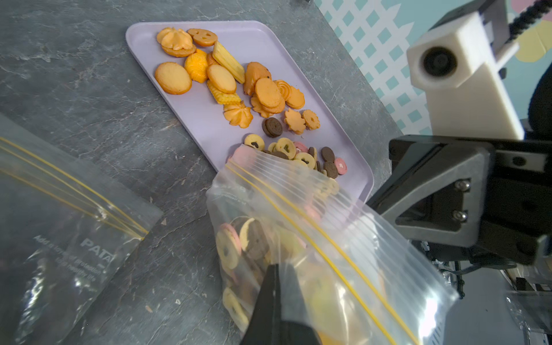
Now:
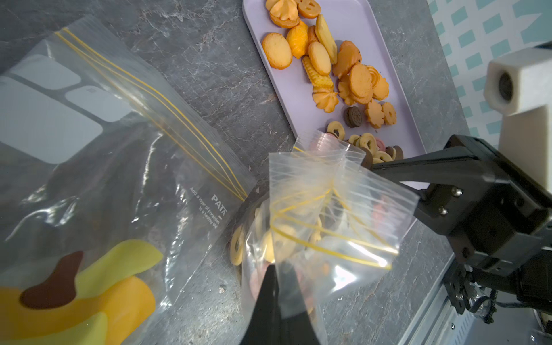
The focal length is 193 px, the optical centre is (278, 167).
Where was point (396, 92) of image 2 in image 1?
[314, 100]
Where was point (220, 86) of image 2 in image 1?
[105, 119]
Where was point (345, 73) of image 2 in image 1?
[253, 89]
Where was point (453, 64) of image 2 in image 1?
[367, 72]
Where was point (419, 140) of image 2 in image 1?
[347, 138]
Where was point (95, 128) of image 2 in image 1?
out of view
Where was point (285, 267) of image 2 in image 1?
moved
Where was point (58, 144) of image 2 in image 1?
out of view
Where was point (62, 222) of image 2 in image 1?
out of view
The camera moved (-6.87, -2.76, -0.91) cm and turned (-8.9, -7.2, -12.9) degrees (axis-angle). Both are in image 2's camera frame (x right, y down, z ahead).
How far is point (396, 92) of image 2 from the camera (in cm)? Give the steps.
Match in image 1: (314, 100)
Lens distortion: small
With the camera's turn undone = (314, 100) rotated by (8.9, 7.2, 12.9) degrees = (363, 75)
Disparity in x = 363 − 396 = -33 px
Pixels from centre = 363 − 278 = 85 px
Depth = (focal length × move right − pixels from centre × move ahead) / disparity = (193 × (-6.87) − 85 × (-0.91)) / (-33) = (-1325.91 − (-77.35)) / (-33) = -1248.56 / (-33) = 37.8 cm
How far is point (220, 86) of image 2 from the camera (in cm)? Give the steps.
Match in image 1: (105, 119)
Lens distortion: small
With the camera's turn undone = (105, 119) rotated by (8.9, 7.2, 12.9) degrees = (152, 58)
Disparity in x = 152 − 220 = -68 px
Pixels from centre = 152 − 278 = -126 px
Depth = (focal length × move right − pixels from centre × move ahead) / disparity = (193 × (-6.87) − (-126) × (-0.91)) / (-68) = (-1325.91 − 114.66) / (-68) = -1440.57 / (-68) = 21.2 cm
